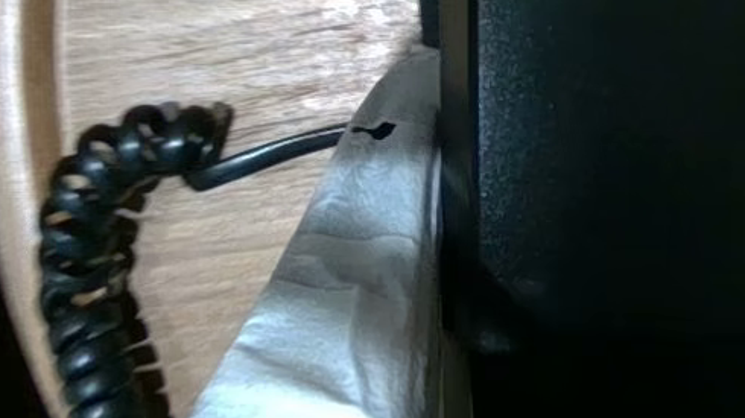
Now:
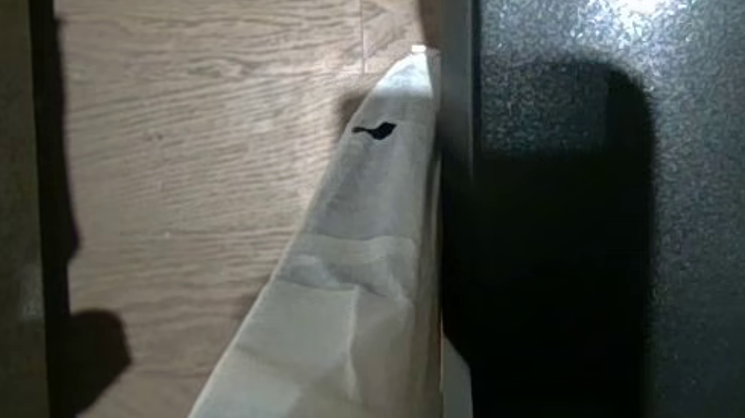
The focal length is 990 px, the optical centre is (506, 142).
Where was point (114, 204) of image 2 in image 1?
hidden
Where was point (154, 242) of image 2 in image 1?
hidden
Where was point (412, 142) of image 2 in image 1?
on the gripper
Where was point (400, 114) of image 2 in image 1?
on the gripper
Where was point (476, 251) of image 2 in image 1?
on the gripper
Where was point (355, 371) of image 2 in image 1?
on the gripper
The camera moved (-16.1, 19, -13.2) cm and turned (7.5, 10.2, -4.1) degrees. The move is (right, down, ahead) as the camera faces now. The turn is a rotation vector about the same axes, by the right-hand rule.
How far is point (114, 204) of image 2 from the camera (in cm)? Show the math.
Match in image 1: hidden, so can't triangulate
Depth by eye ≈ 86.9 cm
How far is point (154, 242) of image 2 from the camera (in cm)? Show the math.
Match in image 1: hidden, so can't triangulate
Depth by eye ≈ 87.3 cm
